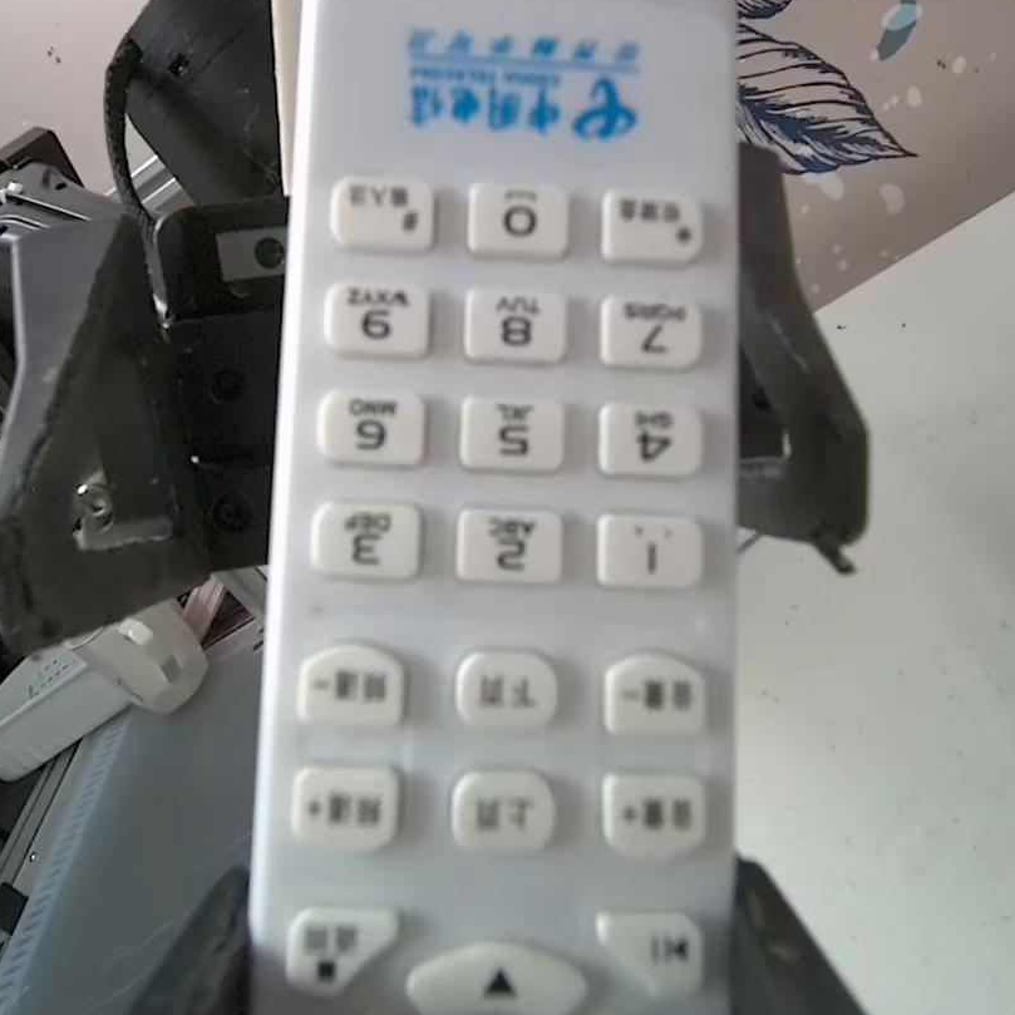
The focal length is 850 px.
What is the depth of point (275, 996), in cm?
7.8
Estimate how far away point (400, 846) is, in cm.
8.0
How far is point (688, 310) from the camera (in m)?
0.088
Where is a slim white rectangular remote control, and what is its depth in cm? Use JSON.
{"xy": [489, 813], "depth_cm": 8.0}
